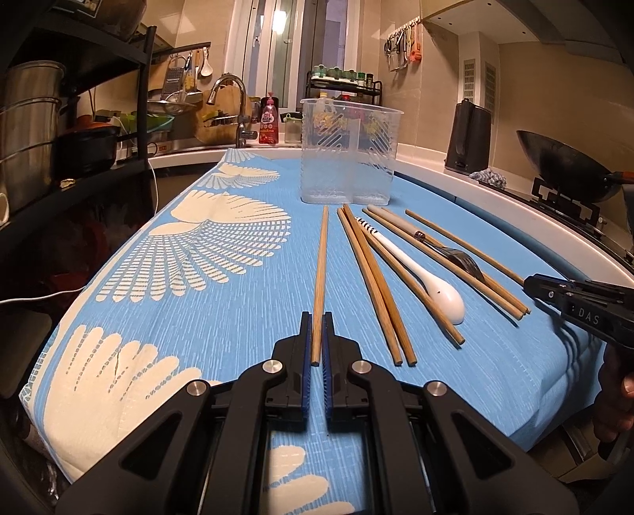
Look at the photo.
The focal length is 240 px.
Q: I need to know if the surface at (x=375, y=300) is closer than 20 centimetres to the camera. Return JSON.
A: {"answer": true}
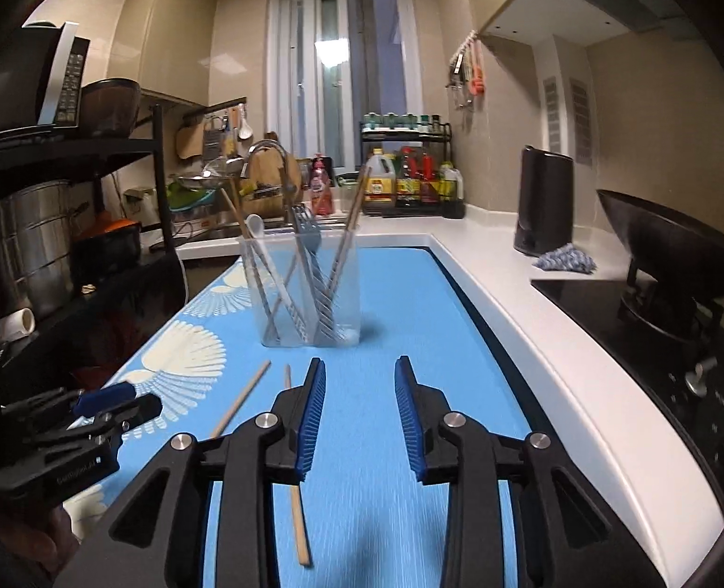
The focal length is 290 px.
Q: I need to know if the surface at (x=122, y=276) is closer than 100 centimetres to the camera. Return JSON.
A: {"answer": true}
